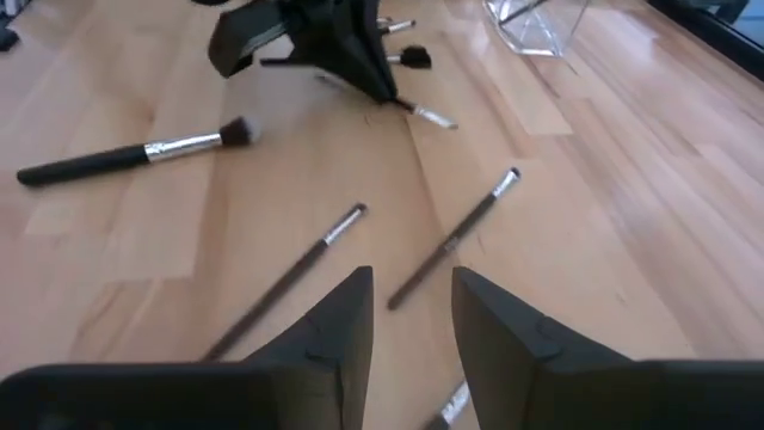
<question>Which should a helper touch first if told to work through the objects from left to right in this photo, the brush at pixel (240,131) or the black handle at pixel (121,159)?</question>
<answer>the black handle</answer>
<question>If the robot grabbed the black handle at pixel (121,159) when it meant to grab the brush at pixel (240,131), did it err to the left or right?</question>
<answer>left</answer>
